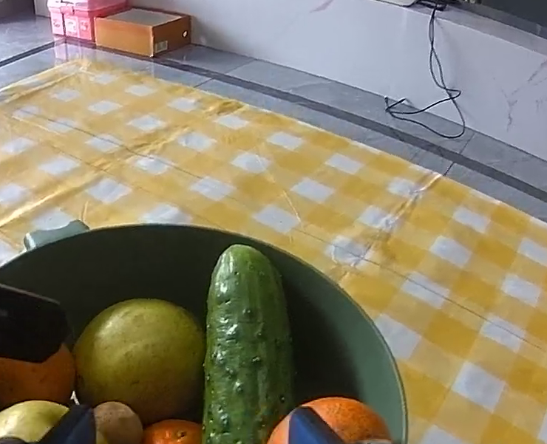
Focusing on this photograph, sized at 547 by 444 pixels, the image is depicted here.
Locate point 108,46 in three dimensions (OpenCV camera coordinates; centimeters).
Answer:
(-59.7, -67.4, 194.9)

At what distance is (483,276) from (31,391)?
0.32m

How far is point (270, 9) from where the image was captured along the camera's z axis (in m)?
1.78

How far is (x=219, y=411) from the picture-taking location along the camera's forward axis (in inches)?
8.11

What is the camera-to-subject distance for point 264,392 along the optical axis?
0.686 feet

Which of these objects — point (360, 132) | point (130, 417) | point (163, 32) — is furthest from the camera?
point (163, 32)

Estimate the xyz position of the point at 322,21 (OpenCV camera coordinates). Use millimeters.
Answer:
(170, -642, 1699)

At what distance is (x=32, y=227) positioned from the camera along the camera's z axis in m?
0.39

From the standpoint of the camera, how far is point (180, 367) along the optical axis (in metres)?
0.23

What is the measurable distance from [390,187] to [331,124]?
3.524 ft

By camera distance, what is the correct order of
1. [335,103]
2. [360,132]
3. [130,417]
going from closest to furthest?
[130,417] → [360,132] → [335,103]

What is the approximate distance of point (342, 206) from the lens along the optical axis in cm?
45.0

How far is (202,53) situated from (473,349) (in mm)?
1771

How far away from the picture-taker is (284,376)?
0.716ft

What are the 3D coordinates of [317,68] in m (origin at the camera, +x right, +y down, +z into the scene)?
(0.153, -0.507, 1.785)

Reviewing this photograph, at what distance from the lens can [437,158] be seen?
1.43 metres

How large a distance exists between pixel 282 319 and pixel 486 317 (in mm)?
189

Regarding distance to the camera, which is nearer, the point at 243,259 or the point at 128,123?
the point at 243,259

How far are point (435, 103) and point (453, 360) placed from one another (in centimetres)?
142.9

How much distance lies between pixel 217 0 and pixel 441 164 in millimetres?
997

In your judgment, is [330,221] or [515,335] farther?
[330,221]

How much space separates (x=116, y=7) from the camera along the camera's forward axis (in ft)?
6.59

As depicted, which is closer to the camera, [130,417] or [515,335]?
[130,417]
